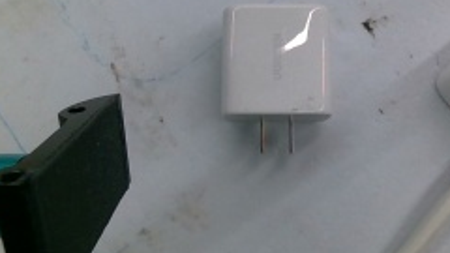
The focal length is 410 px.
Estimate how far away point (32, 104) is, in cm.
19.8
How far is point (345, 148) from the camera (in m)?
0.194
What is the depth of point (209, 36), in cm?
20.4
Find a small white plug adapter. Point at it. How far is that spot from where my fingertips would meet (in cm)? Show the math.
Where the fingertips would meet: pixel (291, 137), depth ≈ 11.4 cm
Small white plug adapter: pixel (276, 62), depth ≈ 17.3 cm
Forward = object depth − fingertip depth = 17.3 − 11.4 = 5.9 cm
Right of the fingertips ≈ -0.1 cm
Down from the fingertips ≈ -2.8 cm
Total distance = √(forward² + right² + down²) = √(5.9² + (-0.1)² + (-2.8)²) = 6.5 cm
